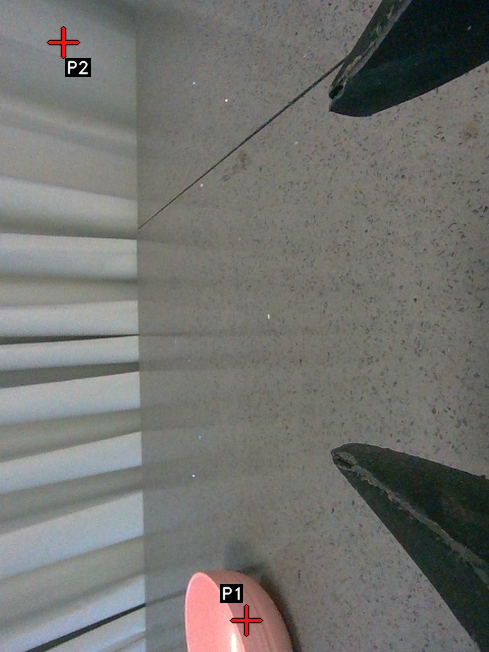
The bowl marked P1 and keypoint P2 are 33.4 inches apart.
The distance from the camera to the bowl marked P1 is 11.5 inches.
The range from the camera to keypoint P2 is 26.6 inches.
